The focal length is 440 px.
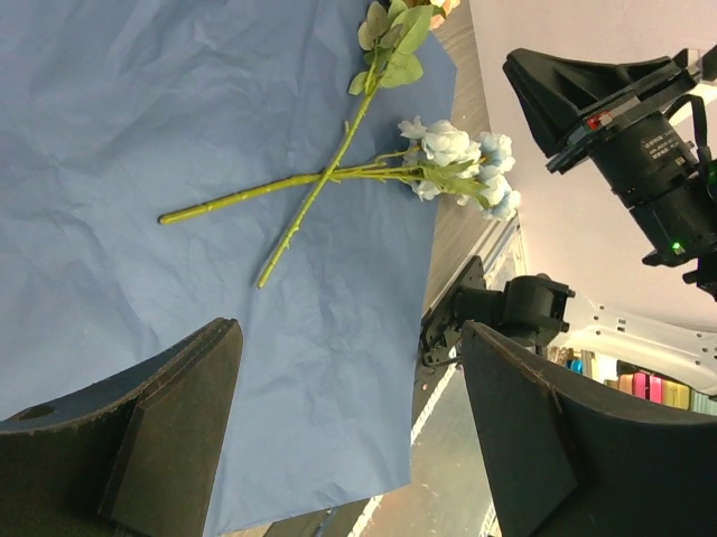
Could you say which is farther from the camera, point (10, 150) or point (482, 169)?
point (482, 169)

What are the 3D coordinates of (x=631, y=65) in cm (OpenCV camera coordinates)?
(20.8, -15.8, 33.3)

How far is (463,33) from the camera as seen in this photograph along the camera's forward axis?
635mm

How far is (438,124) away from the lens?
1.574 feet

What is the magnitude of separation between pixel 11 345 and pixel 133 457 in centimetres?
20.2

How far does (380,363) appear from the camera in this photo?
19.45 inches

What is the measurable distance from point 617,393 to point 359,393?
0.397 m

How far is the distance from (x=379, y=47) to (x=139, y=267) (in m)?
0.315

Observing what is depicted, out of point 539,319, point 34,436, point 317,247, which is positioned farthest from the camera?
point 539,319

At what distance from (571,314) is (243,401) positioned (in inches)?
15.64

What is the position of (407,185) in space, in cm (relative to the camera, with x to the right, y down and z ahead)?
(5.7, -10.2, 52.5)

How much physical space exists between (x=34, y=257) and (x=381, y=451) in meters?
0.384

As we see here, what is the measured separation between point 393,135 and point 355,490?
0.383 m

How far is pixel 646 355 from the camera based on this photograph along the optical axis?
507 millimetres

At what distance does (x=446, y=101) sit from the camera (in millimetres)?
599

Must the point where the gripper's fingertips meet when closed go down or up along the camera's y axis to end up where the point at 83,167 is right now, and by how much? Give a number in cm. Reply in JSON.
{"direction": "up", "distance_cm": 7.7}

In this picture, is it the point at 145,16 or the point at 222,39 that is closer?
the point at 145,16

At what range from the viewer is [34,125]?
0.226 meters

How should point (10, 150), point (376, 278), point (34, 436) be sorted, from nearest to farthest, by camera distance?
point (34, 436) < point (10, 150) < point (376, 278)

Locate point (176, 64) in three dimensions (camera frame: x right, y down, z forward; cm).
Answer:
(-12.2, -13.7, 28.9)

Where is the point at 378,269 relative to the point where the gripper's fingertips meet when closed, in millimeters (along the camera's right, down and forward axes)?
(24, -20, 338)

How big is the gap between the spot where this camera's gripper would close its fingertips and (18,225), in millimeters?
192

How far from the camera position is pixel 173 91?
0.949ft

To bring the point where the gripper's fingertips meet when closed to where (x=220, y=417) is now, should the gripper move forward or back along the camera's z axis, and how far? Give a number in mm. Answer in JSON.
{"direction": "back", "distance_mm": 24}

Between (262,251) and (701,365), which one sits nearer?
(262,251)

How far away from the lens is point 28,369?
0.753ft

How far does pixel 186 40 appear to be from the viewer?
0.293 m
